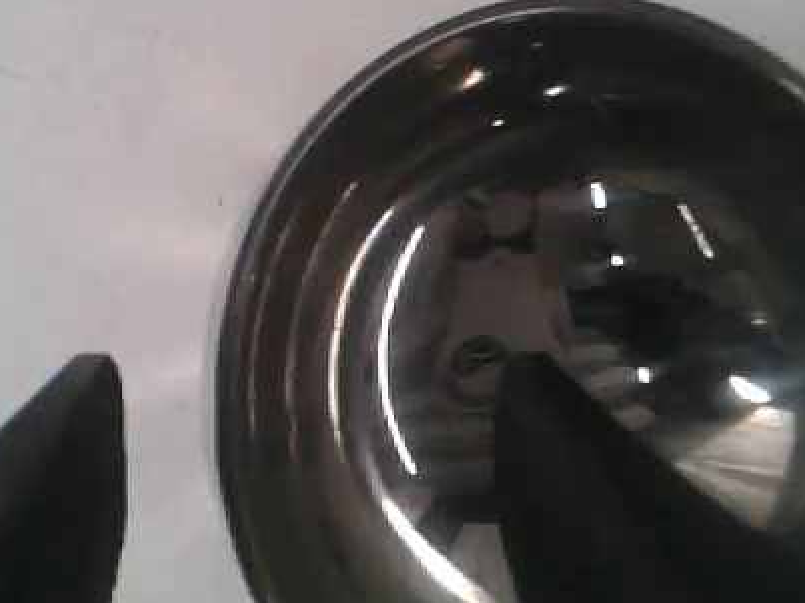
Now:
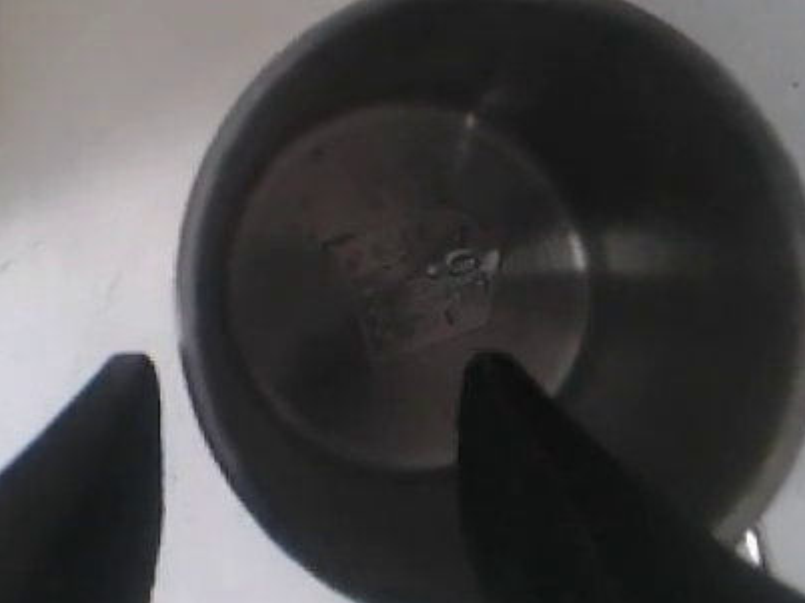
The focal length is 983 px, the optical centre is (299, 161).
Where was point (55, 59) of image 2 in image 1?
out of view
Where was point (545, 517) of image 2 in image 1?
on the gripper
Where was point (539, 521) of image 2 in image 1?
on the gripper
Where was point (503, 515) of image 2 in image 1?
on the gripper
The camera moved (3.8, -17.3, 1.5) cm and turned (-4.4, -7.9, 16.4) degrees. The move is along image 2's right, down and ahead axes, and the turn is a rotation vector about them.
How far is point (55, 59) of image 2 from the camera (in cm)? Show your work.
Same point in image 1: out of view, so can't triangulate
Depth ≈ 20.6 cm
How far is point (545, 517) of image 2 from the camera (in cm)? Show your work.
Same point in image 1: it moves with the camera, so can't triangulate
Depth ≈ 8.4 cm
